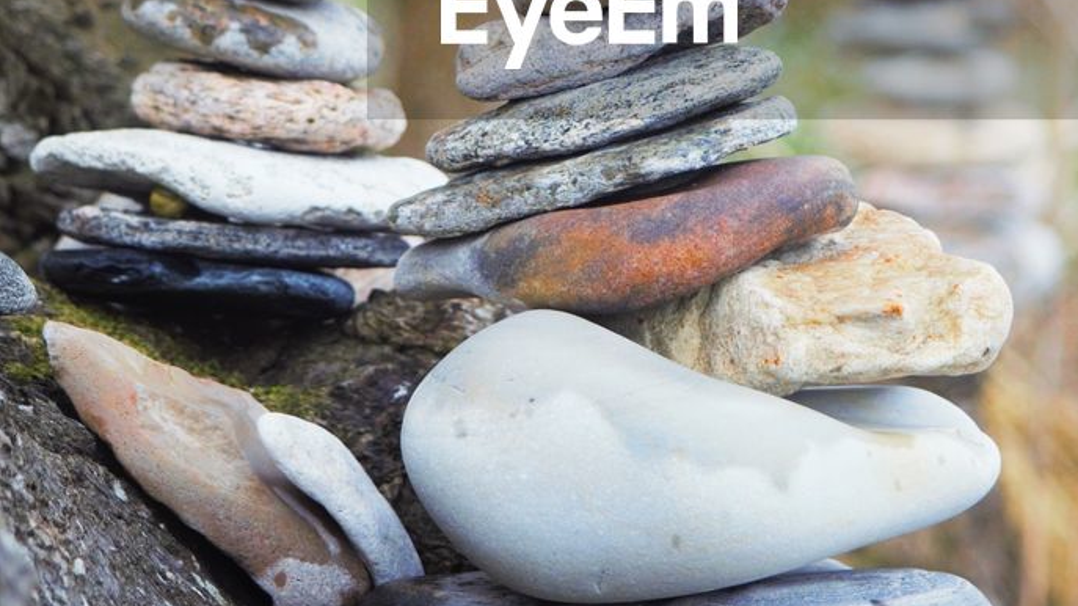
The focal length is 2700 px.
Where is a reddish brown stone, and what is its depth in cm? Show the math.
Position in the image: (642, 239)
Edge pixels: (397, 288), (855, 195)
Apparent span = sqrt((855 - 397)**2 + (288 - 195)**2) = 467 px
Actual span ~ 10.5 cm
Depth = focal length * actual span / apparent span = 2700 * 10.5 / 467 = 60.7 cm
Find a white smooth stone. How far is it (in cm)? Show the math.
Position in the image: (666, 467)
Edge pixels: (400, 446), (992, 482)
Apparent span = sqrt((992 - 400)**2 + (482 - 446)**2) = 593 px
Actual span ~ 12.5 cm
Depth = focal length * actual span / apparent span = 2700 * 12.5 / 593 = 56.9 cm
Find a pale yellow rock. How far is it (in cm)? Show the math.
Position in the image: (837, 311)
Edge pixels: (612, 324), (1009, 295)
Apparent span = sqrt((1009 - 612)**2 + (324 - 295)**2) = 398 px
Actual span ~ 8.8 cm
Depth = focal length * actual span / apparent span = 2700 * 8.8 / 398 = 59.7 cm
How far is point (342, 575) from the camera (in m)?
0.617
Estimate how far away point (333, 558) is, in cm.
61.8
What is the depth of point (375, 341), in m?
0.717
